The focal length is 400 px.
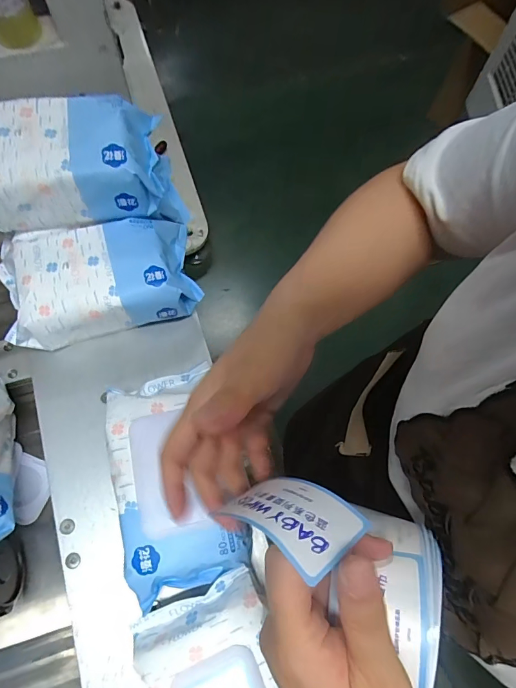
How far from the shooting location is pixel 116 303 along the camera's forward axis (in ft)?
1.24

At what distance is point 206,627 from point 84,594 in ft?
0.42

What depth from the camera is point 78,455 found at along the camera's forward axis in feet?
1.21

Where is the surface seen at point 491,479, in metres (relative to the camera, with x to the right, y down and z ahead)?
(0.124, 0.072, 0.203)

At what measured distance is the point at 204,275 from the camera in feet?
5.28

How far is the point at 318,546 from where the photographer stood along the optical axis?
0.17 meters

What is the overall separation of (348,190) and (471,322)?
1.62 meters

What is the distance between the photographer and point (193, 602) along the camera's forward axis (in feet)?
0.97

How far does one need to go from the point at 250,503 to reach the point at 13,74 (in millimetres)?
946

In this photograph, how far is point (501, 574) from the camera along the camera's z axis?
0.19 metres

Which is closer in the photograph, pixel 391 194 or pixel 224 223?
pixel 391 194

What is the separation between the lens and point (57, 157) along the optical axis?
35.3 centimetres

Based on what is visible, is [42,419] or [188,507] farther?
[42,419]

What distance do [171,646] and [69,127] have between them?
0.43 meters

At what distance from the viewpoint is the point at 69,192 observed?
1.199 feet

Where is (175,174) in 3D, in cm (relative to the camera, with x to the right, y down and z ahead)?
(-30.8, -61.8, 153.8)

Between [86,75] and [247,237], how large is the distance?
940 millimetres

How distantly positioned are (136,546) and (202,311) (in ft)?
4.12

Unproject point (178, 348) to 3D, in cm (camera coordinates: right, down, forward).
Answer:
(-8.6, 0.6, 42.9)

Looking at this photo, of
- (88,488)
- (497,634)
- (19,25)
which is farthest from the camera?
(19,25)

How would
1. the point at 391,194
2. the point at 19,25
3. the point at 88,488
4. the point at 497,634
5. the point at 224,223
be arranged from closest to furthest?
the point at 497,634, the point at 391,194, the point at 88,488, the point at 19,25, the point at 224,223

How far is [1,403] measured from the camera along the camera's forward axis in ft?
1.24

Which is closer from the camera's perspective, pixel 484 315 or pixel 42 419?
pixel 484 315
